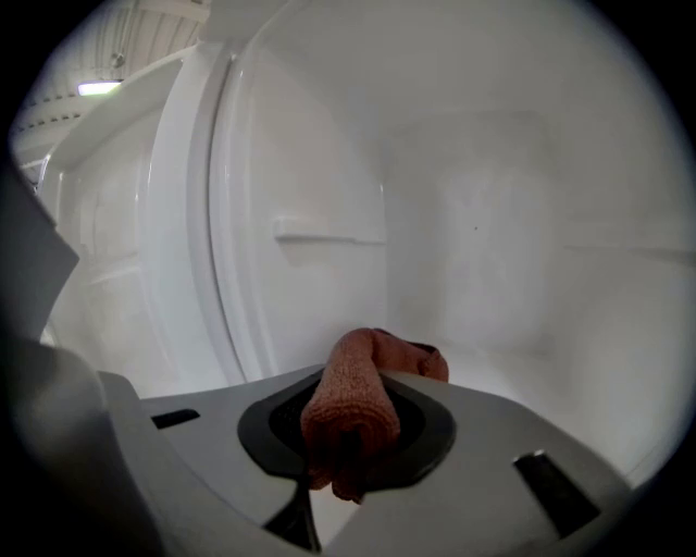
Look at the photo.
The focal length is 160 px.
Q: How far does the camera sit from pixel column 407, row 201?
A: The camera is 169 millimetres from pixel column 407, row 201.
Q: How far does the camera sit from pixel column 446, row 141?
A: The camera is 131 millimetres from pixel column 446, row 141.
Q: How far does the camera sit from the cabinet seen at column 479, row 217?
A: The camera is 135 millimetres from the cabinet seen at column 479, row 217.
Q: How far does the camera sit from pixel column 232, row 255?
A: The camera is 76 millimetres from pixel column 232, row 255.
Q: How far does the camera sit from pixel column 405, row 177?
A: The camera is 164 millimetres from pixel column 405, row 177.
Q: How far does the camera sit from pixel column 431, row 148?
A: The camera is 141 millimetres from pixel column 431, row 148.
